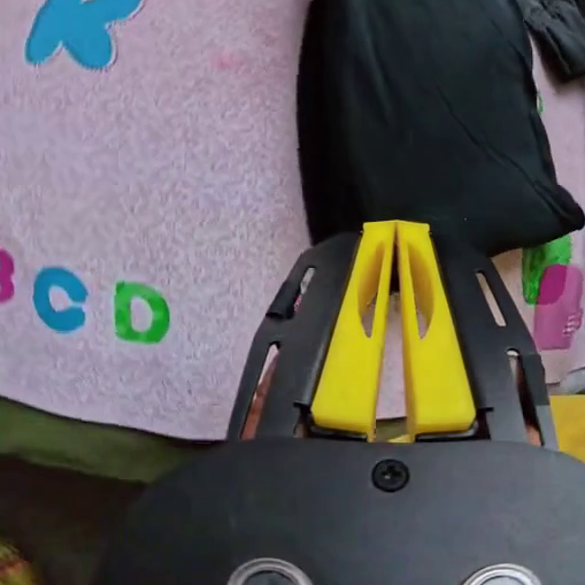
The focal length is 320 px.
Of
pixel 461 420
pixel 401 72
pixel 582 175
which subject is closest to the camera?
pixel 461 420

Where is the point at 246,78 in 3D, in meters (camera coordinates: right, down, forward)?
(-0.040, -0.144, 0.195)

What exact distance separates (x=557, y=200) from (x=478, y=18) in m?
0.207

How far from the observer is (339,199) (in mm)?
197

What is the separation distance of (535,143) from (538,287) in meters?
0.176

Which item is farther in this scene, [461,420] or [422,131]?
[422,131]

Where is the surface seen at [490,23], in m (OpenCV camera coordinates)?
(0.174, -0.254, 0.193)

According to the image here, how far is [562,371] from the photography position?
0.341 m

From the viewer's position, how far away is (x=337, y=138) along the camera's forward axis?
7.19 inches

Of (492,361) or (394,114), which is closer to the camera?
(492,361)

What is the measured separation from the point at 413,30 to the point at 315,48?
77 millimetres

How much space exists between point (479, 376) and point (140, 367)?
0.661ft

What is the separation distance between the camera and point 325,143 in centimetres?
19.0

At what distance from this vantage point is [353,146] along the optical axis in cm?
18.3

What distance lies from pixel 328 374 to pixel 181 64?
8.57 inches

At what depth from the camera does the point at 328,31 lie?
0.163 m

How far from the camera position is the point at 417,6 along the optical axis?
0.171 metres

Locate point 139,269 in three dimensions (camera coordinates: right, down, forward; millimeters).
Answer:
(-98, -11, 200)

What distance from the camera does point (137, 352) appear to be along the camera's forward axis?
0.670 feet

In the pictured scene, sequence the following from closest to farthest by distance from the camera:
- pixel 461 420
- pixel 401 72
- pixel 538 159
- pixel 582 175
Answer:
pixel 461 420 < pixel 401 72 < pixel 538 159 < pixel 582 175

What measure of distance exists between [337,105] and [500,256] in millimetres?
223

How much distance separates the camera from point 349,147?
182 mm

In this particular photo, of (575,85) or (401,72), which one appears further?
(575,85)
